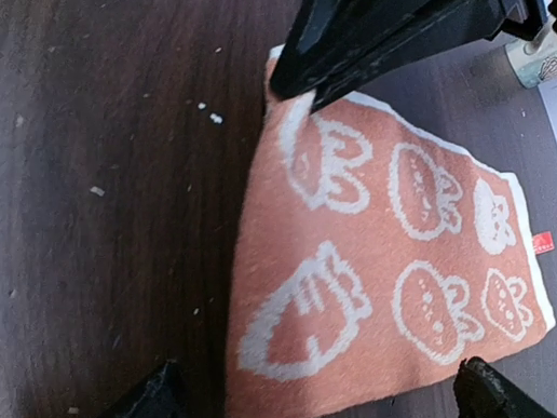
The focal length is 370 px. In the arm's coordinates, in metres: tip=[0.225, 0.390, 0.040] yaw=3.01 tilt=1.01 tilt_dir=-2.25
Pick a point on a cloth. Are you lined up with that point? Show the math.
Cloth: pixel (386, 268)
Where the gripper would land, going straight down: (307, 381)
Gap right in the image ≈ 0.046 m
Gap up in the image ≈ 0.040 m
Image right, in the arm's axes = (cos(yaw), sin(yaw)) = (cos(3.01), sin(3.01)) = (-0.991, 0.131)
Image up, in the arm's axes = (-sin(yaw), cos(yaw)) = (-0.131, -0.991)
Move = gap right × image right + gap up × image up = 0.046 × (-0.991, 0.131) + 0.040 × (-0.131, -0.991) = (-0.051, -0.034) m
Goal = tip + move = (0.225, 0.390) + (-0.051, -0.034) = (0.174, 0.356) m
Distance to move = √((-0.051)² + (-0.034)²) = 0.061 m
Lined up (within 0.02 m)? 0.061 ≥ 0.02, so no
